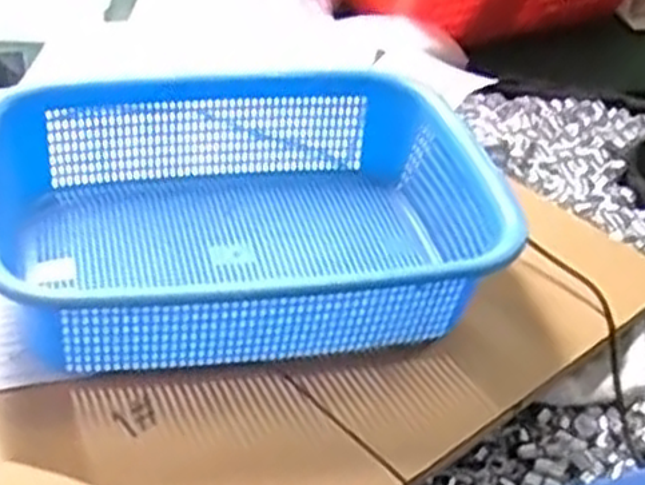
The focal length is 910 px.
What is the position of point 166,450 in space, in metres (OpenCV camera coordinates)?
(-0.078, 0.104, 0.442)

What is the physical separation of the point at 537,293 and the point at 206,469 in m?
0.23

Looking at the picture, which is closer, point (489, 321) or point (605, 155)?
point (489, 321)

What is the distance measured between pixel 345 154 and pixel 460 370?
187 millimetres

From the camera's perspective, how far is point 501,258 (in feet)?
1.54

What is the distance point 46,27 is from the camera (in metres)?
1.00

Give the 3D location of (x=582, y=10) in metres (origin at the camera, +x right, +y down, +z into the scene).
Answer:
(0.249, -0.222, 0.930)

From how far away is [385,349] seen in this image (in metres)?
0.51

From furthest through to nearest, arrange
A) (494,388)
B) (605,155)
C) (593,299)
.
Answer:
(605,155), (593,299), (494,388)

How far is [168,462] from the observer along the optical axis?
1.437ft

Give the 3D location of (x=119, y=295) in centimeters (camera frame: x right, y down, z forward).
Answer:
(-9.5, 2.5, 41.9)

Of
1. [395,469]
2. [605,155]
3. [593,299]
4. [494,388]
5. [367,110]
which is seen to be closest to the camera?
[395,469]

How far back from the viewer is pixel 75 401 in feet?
1.50

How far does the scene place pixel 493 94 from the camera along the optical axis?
0.81 metres

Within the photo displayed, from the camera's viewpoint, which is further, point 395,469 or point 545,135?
point 545,135

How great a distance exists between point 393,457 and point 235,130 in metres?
0.25

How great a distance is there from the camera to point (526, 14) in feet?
2.90

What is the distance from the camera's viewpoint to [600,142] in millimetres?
760

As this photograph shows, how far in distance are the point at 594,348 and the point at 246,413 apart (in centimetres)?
21.5

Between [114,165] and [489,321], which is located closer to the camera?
[489,321]

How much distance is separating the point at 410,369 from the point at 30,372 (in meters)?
0.21

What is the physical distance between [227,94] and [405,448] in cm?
26.0

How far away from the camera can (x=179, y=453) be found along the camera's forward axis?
1.446 ft
